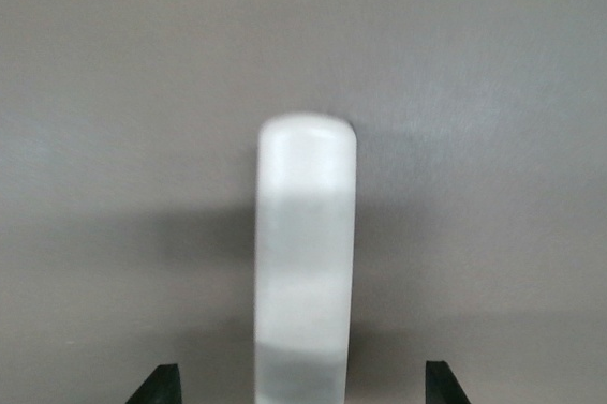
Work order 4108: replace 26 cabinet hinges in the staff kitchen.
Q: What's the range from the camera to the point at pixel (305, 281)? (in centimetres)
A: 16.3 cm
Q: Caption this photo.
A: White rounded bar against grey surface
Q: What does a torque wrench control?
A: How tightly a fastener is turned
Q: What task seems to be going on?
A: Possibly reaching for a white bar
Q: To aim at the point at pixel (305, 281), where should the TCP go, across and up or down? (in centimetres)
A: 0.1 cm right, 3.5 cm up
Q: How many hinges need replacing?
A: The work order calls for 26 cabinet hinges.
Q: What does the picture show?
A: A blurry white bar with a rounded end stands out against a plain grey surface, with two dark gripper tips at the bottom edge.
